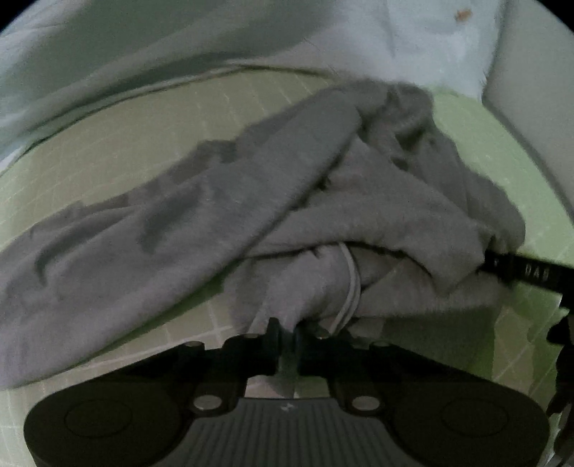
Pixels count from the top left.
**Question:** How far are the spot at (x=366, y=255) and the spot at (x=200, y=67) from each other?
Options: 79 centimeters | 37 centimeters
**Answer:** 37 centimeters

**Question:** Tell me the distance from the camera to the spot at (x=207, y=263).
Options: 154 centimeters | 73 centimeters | 16 centimeters | 35 centimeters
**Answer:** 16 centimeters

**Question:** Depth of the spot at (x=325, y=268) from the viewer?
Options: 30 centimeters | 15 centimeters
**Answer:** 15 centimeters

**Question:** Compute the norm of the vector from the spot at (x=325, y=268) to the spot at (x=194, y=56).
Options: 60 centimeters | 38 centimeters | 24 centimeters
**Answer:** 38 centimeters

**Question:** Please give distance of the spot at (x=115, y=86) from the spot at (x=207, y=263).
Options: 36 centimeters | 84 centimeters | 129 centimeters | 55 centimeters
**Answer:** 36 centimeters

**Question:** Identify whichever of the spot at (x=366, y=255) and the spot at (x=194, y=56) lies farther from the camera.
Options: the spot at (x=194, y=56) | the spot at (x=366, y=255)
**Answer:** the spot at (x=194, y=56)

**Question:** Please report the distance between the lens and the spot at (x=115, y=86).
Options: 59 centimeters | 29 centimeters
**Answer:** 29 centimeters

